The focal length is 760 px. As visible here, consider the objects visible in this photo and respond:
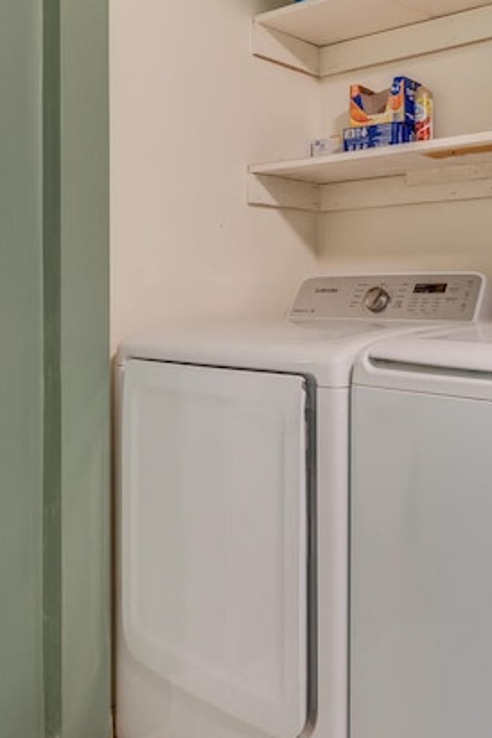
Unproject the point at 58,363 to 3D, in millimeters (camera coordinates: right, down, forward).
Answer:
(-394, -22, 1759)

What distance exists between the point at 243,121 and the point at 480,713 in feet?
5.30

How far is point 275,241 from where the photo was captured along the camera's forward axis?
2270mm

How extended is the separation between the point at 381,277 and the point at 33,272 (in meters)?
0.86

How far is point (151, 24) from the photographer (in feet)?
6.22

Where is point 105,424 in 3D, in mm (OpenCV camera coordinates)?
(-310, 119, 1859)

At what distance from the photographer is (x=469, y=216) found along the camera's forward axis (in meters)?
1.98

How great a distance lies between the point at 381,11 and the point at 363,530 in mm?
1423

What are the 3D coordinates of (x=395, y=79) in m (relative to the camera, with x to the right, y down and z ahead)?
(0.40, -0.78, 1.94)

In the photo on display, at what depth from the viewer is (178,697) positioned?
1.75 metres

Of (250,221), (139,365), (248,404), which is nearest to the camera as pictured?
(248,404)

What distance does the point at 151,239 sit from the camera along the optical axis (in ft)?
6.38

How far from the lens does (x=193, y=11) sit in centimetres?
198

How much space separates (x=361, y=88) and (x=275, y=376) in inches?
41.4

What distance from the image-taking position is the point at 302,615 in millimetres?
1410

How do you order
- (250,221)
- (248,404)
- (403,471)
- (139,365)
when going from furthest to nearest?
1. (250,221)
2. (139,365)
3. (248,404)
4. (403,471)

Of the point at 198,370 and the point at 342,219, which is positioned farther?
the point at 342,219

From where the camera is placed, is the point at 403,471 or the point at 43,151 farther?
the point at 43,151

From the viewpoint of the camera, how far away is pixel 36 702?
1.87m

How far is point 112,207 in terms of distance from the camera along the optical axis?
1.85m

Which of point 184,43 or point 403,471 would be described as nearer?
point 403,471

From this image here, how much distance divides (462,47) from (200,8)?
713 mm

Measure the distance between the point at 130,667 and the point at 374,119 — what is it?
1471 millimetres
